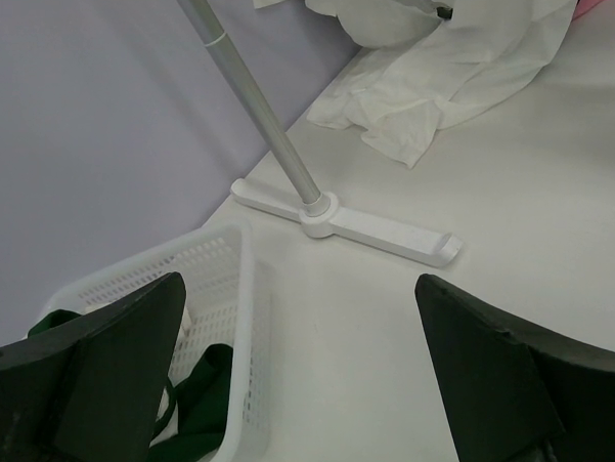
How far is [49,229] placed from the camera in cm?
52.3

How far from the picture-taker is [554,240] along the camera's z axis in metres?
0.365

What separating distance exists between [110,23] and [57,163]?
0.607 feet

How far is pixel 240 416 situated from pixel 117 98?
1.406 ft

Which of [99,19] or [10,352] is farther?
[99,19]

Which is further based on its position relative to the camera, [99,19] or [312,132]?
[312,132]

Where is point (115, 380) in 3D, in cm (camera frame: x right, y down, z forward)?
(-4.6, 3.5, 9.4)

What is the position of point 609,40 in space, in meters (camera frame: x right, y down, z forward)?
(0.360, -0.227, 0.471)

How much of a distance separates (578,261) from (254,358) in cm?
30.6

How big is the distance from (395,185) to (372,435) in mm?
287

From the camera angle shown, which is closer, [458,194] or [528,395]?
[528,395]

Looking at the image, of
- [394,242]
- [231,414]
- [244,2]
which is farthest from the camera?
[244,2]

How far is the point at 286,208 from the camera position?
0.546 metres

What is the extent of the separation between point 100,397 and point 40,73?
50.6 centimetres

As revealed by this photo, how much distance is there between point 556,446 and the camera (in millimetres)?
69

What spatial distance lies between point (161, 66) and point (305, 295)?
1.193 feet

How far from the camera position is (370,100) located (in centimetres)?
58.1

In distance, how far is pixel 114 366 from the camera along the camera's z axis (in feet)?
0.305

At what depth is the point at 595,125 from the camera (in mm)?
414

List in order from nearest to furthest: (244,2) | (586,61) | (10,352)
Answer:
(10,352), (586,61), (244,2)

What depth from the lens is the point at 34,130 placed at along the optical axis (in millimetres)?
475

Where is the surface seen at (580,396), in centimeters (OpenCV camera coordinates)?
(4.3, 2.6, 6.2)

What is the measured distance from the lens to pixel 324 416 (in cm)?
37.5
